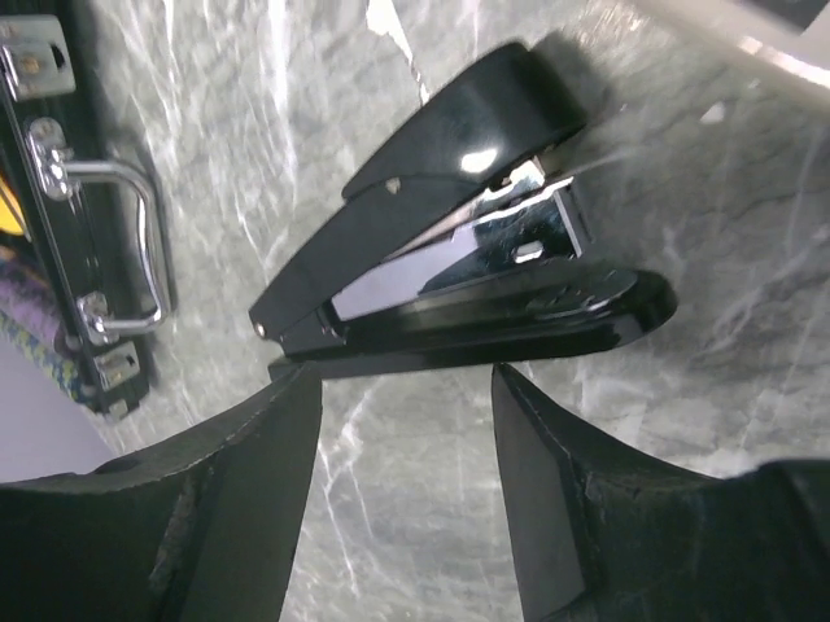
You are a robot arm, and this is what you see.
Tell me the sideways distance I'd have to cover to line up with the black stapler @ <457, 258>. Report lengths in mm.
Right by 14 millimetres.
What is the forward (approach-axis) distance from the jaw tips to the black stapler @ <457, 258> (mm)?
About 18 millimetres.
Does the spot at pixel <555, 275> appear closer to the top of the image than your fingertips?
Yes.
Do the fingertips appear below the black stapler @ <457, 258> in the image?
Yes.
